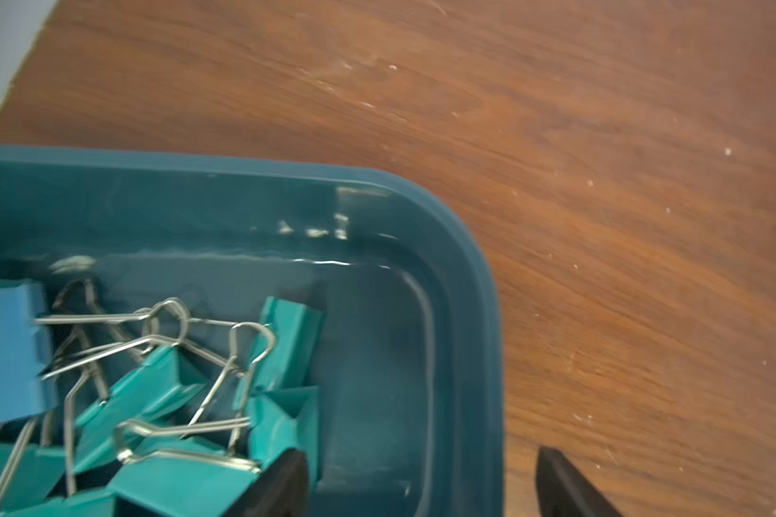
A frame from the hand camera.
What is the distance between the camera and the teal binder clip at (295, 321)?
Around 15.0 cm.
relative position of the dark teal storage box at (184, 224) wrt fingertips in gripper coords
10.5 cm left; 4.0 cm up; 7.5 cm forward.
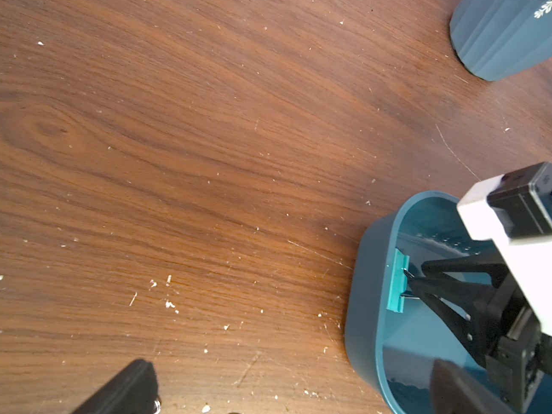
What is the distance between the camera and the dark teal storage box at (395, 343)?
Around 26.6 cm.
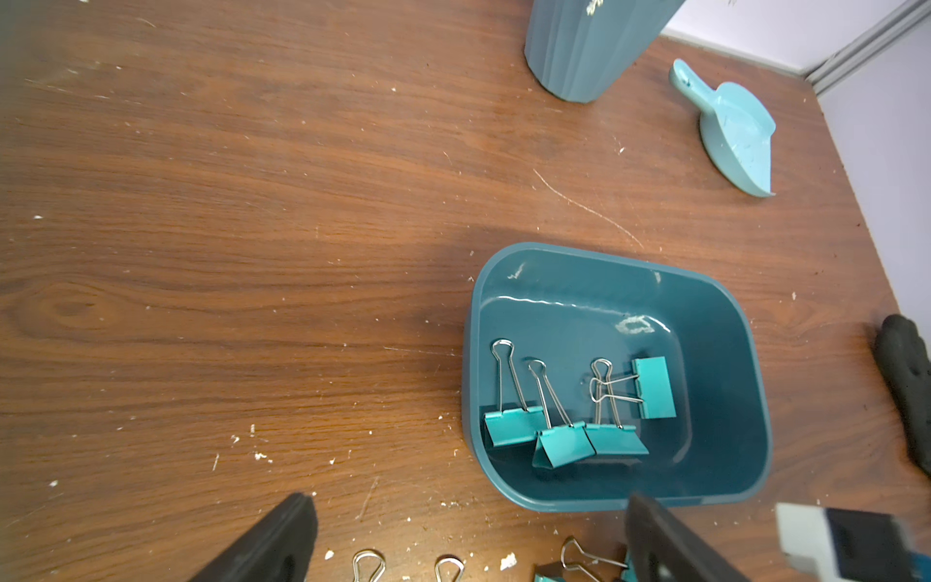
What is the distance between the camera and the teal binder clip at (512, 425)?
Around 25.3 cm.
